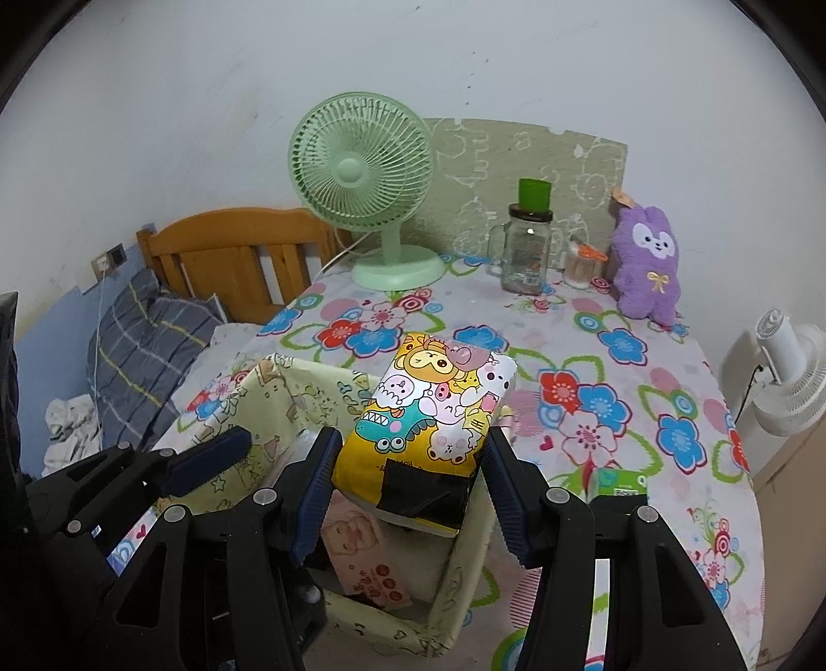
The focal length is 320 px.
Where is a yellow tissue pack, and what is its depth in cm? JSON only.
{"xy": [408, 460], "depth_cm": 10.4}
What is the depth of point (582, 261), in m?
0.48
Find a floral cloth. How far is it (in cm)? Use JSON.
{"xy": [609, 390], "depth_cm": 32.2}
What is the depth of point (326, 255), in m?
0.68
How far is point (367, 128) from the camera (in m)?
0.33
